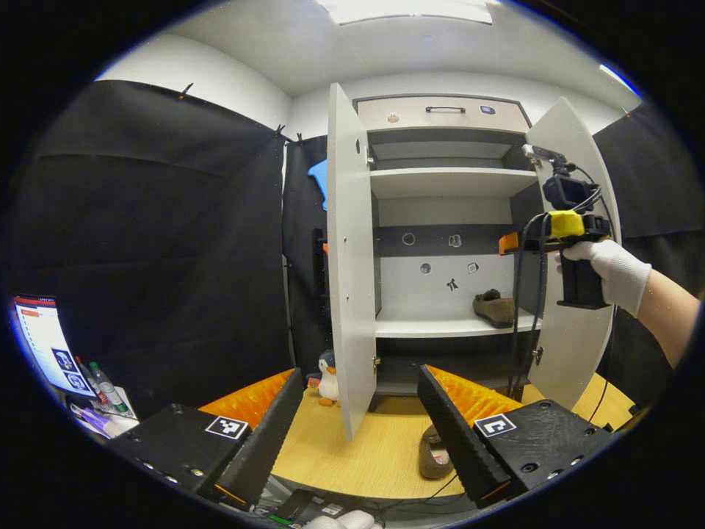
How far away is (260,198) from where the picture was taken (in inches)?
40.58

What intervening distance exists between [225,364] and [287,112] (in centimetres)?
217.9

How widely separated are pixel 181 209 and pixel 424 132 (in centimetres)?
85.1

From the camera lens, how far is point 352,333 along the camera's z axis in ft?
1.235

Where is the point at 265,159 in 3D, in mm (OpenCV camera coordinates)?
(-446, -609, 1027)

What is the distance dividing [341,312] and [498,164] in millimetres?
859

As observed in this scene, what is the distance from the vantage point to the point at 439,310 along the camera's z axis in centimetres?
74.5

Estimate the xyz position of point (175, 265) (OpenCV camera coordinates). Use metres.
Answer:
(-0.624, 0.001, 0.654)

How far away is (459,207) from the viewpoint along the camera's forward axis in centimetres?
77.4

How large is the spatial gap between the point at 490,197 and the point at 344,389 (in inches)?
33.46

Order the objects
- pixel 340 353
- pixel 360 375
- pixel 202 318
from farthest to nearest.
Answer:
1. pixel 202 318
2. pixel 360 375
3. pixel 340 353

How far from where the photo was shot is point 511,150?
0.572 m

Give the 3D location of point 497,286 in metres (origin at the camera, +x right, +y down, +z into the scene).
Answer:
(0.538, 0.093, 0.750)

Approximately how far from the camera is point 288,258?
1.203 meters

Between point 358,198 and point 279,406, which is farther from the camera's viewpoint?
point 358,198

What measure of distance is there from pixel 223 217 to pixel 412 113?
81.4 centimetres

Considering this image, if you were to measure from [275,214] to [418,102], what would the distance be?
0.892 m

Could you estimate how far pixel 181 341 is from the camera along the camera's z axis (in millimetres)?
649

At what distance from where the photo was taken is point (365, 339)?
0.455m

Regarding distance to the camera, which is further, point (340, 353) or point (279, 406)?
point (340, 353)

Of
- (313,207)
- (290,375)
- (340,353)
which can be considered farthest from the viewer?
(313,207)

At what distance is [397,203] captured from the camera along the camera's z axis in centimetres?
82.4

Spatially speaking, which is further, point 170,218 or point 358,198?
point 170,218
